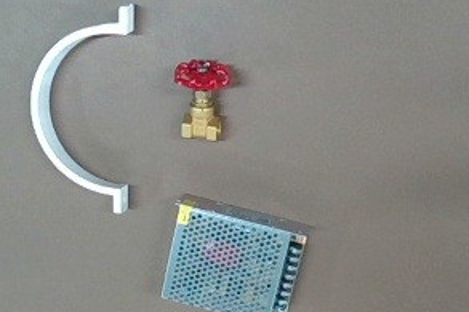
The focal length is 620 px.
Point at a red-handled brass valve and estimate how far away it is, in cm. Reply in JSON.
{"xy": [204, 76], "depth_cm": 56.0}
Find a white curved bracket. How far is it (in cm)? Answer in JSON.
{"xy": [44, 127], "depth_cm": 59.4}
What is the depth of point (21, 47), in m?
0.598
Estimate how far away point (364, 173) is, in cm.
60.9
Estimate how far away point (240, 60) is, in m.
0.590
